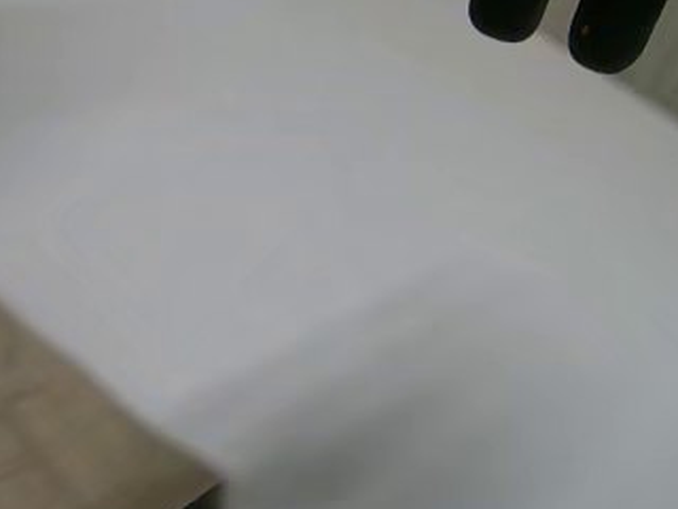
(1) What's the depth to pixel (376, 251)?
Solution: ~40.0 cm
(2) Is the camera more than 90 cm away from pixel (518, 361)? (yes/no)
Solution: No
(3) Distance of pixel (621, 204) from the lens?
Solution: ~51.3 cm
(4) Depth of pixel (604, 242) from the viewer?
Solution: ~47.2 cm
